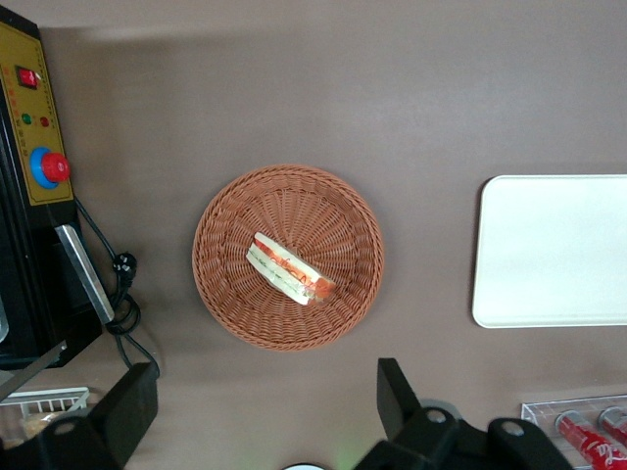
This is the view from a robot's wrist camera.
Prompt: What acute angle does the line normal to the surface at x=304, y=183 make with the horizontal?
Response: 41°

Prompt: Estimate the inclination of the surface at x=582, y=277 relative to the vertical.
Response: 90°

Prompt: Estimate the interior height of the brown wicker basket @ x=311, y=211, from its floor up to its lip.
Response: 4 cm

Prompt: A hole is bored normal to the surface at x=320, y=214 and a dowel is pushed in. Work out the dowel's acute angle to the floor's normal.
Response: 1°

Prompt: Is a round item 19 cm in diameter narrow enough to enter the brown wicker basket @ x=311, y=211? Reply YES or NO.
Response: YES

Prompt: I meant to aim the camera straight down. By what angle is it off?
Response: 10°

